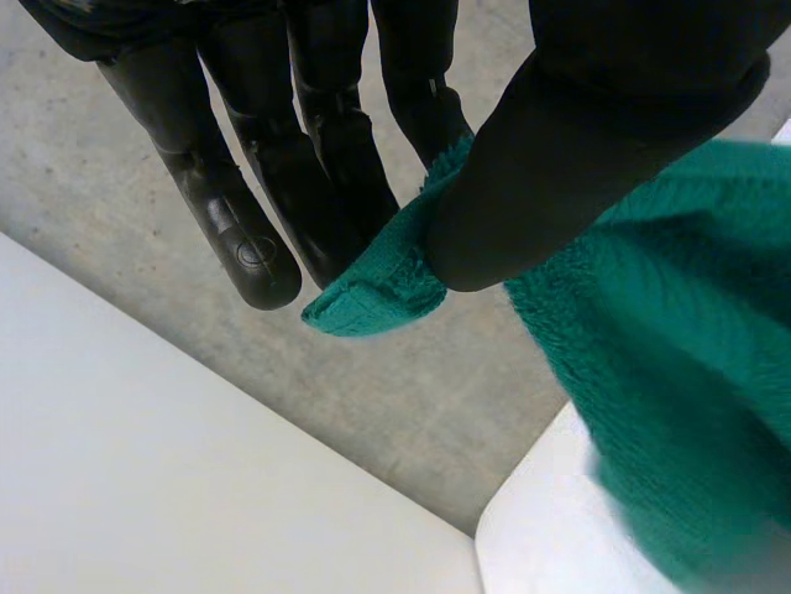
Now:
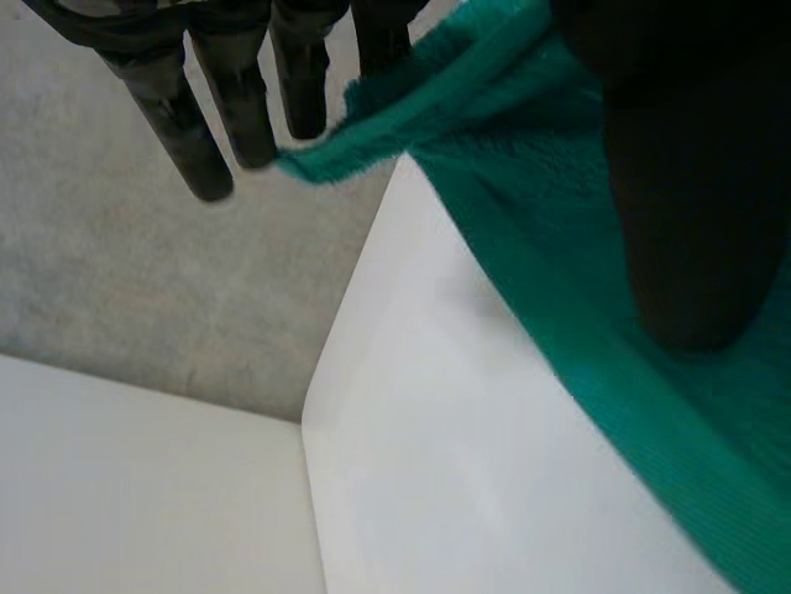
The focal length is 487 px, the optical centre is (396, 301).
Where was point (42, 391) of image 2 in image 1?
[295, 450]
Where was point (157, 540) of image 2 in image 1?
out of view
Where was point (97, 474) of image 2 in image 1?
[337, 541]
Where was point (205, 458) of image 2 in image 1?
[407, 551]
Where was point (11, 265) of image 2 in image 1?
[299, 344]
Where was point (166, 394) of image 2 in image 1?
[372, 476]
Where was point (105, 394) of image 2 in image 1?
[333, 464]
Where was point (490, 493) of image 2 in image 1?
out of view
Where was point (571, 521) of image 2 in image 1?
out of view
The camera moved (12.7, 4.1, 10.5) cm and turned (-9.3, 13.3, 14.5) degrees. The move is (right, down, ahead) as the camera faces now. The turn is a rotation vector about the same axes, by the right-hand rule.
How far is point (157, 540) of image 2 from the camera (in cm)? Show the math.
Match in image 1: out of view, so can't triangulate
Depth ≈ 36.0 cm
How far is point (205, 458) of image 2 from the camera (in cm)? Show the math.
Match in image 1: (407, 551)
Lens distortion: small
Without the rotation = (407, 551) rotated by (9.3, -13.3, -14.5) degrees = (346, 464)
Parallax in x = 346 − 205 = 141 px
Pixels from centre = 346 − 396 = -50 px
Depth = (focal length × move right − pixels from centre × move ahead) / parallax = (487 × 12.7 − (-50) × 10.5) / 141 = (6184.9 − (-525)) / 141 = 6709.9 / 141 = 47.6 cm
